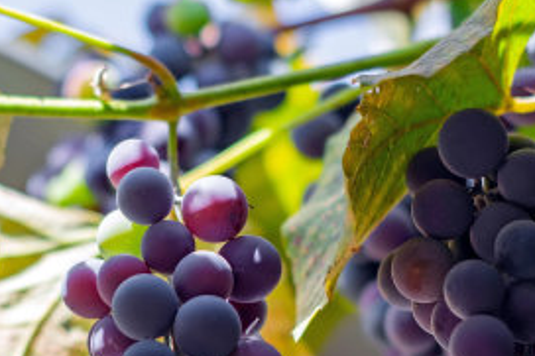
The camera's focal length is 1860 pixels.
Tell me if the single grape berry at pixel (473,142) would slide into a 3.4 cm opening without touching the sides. yes
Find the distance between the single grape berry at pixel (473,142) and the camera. Roughly 46.0 cm from the viewpoint.
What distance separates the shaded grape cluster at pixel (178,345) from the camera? Somewhere near 43.9 cm.
